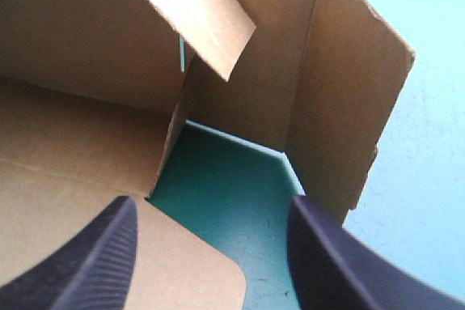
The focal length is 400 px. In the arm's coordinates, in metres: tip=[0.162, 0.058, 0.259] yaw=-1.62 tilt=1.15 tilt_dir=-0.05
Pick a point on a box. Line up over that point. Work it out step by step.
Box: pixel (72, 97)
Going straight down, the gripper lands: below the image
Gap right in the image: about -0.138 m
Gap up in the image: about 0.244 m
Image right, in the arm's axes = (cos(yaw), sin(yaw)) = (cos(-1.62), sin(-1.62)) = (-0.049, -0.999)
Image up, in the arm's axes = (-sin(yaw), cos(yaw)) = (0.999, -0.049)
Move = gap right * image right + gap up * image up = -0.138 * (-0.049, -0.999) + 0.244 * (0.999, -0.049) = (0.251, 0.126) m
Target = tip + move = (0.162, 0.058) + (0.251, 0.126) = (0.413, 0.184) m
Length of the move = sqrt(0.251^2 + 0.126^2) = 0.281 m
Lined up before the move (within 0.02 m)? 0.281 >= 0.02, so no
